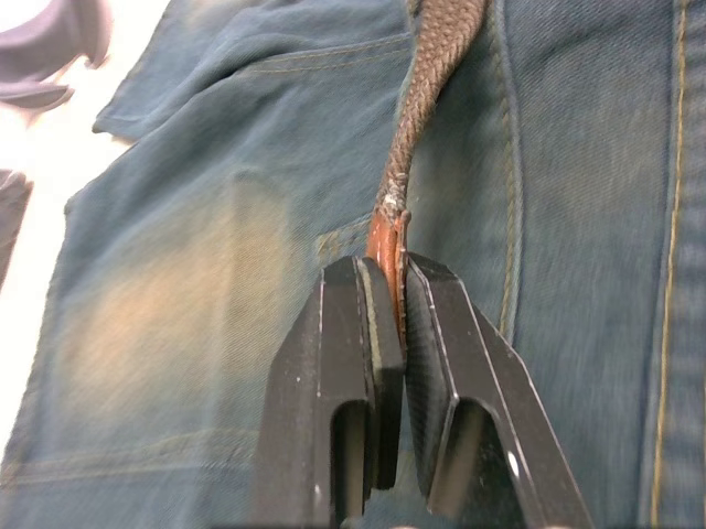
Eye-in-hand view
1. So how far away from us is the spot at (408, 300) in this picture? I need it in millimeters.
79 mm
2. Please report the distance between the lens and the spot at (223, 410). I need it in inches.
6.1 in
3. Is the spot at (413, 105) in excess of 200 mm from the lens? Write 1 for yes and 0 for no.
0
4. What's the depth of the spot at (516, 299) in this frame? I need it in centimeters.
10.4 cm
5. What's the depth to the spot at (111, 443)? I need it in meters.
0.186 m
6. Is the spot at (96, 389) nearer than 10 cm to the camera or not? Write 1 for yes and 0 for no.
0
